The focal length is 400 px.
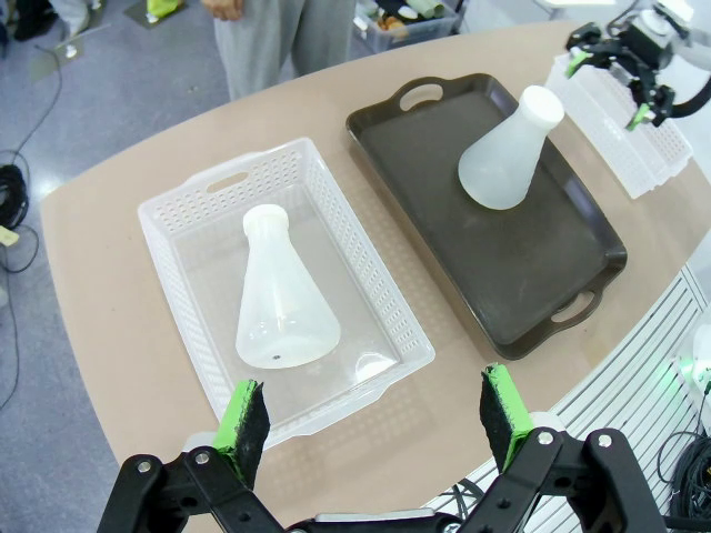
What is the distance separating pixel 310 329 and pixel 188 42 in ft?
6.451

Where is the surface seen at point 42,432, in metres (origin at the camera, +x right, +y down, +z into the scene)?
(-1.152, 0.593, 1.076)

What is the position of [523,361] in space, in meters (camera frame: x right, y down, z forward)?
(0.211, 0.113, 0.469)

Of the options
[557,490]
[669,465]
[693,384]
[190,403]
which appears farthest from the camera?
[693,384]

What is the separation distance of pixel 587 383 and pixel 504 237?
329mm

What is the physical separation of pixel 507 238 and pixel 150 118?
162.6 cm

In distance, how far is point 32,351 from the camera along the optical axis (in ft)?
3.821

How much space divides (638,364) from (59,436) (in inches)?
68.01

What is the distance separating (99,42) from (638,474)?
2575mm

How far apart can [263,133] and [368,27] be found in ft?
5.172

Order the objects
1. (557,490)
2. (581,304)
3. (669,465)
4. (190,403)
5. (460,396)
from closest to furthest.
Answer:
(557,490) < (190,403) < (460,396) < (581,304) < (669,465)

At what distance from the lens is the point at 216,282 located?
455 millimetres

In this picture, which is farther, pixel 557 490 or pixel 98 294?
pixel 98 294

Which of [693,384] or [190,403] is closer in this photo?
[190,403]

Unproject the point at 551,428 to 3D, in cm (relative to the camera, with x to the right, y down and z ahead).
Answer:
(5.3, 4.2, 9.5)

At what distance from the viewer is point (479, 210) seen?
1.732 ft

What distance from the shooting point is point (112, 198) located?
47.6 cm

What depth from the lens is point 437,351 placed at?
0.462 m

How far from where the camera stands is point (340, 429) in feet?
1.380

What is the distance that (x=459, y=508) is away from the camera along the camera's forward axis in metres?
0.516

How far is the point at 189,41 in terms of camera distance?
5.554ft

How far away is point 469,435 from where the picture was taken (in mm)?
432

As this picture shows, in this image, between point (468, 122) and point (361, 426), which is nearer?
point (361, 426)
